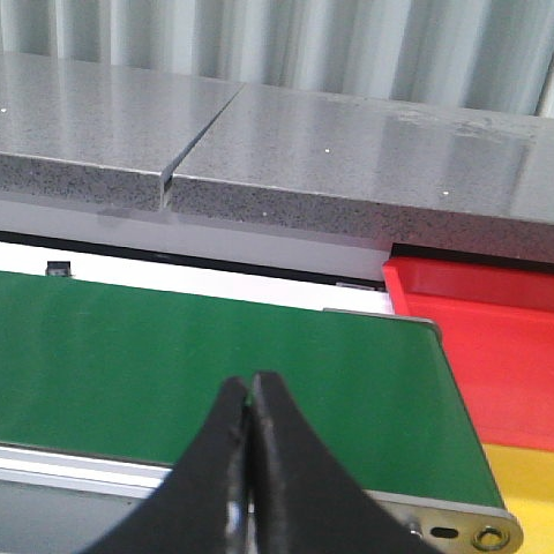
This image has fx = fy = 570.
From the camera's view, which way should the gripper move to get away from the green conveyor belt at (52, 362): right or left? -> right
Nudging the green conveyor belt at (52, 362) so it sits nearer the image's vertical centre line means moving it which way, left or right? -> right
